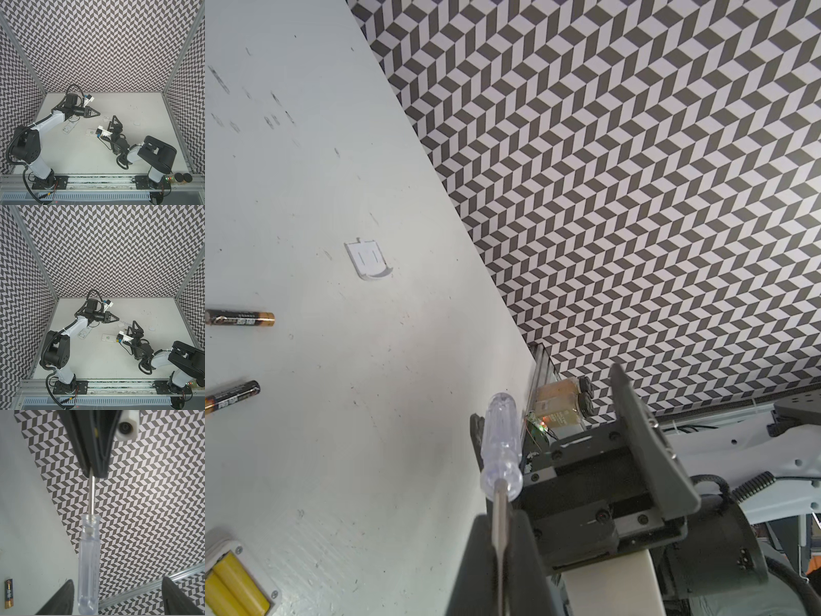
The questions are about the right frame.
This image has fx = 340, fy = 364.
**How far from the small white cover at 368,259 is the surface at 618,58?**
approx. 46.4 cm

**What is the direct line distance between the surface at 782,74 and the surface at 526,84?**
approx. 35.4 cm

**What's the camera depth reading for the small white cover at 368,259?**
approx. 38.6 cm

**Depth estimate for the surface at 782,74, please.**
approx. 54.0 cm

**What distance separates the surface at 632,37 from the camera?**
approx. 54.0 cm

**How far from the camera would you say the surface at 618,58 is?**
approx. 55.3 cm

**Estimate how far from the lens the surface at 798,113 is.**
approx. 55.6 cm

